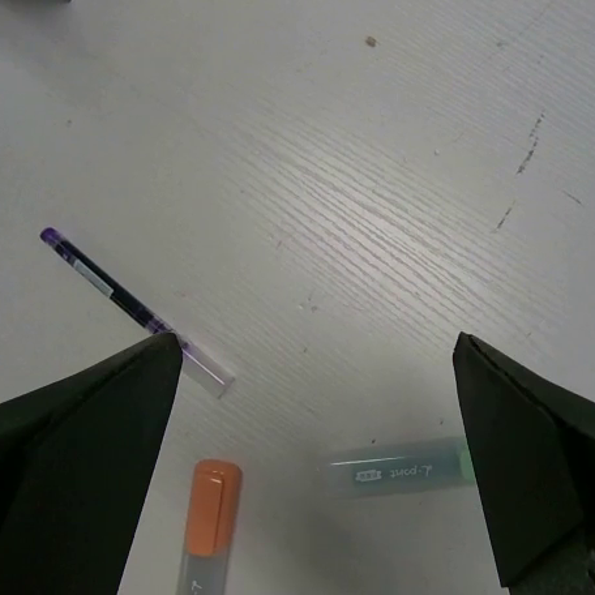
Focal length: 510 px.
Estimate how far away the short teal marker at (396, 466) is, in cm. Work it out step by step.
Actual size ≈ 2.6 cm
Edge pixels: (395, 444), (399, 494)
Apparent size = sqrt((399 - 395)^2 + (494 - 444)^2) = 50 px
Distance from the camera = focal length * actual size / apparent size = 510 * 2.6 / 50 = 26.5 cm
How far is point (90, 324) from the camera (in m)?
0.294
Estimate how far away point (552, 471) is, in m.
0.085
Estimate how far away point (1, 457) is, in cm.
7.2
